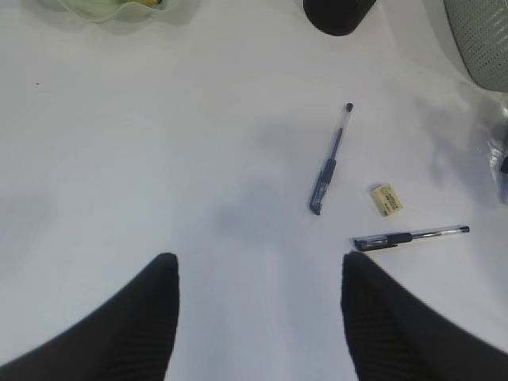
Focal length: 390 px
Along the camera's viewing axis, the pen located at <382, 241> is 41.5 cm out.
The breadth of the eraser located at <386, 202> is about 2.5 cm.
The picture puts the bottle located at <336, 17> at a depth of 48.2 cm.
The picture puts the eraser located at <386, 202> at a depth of 43.0 cm.
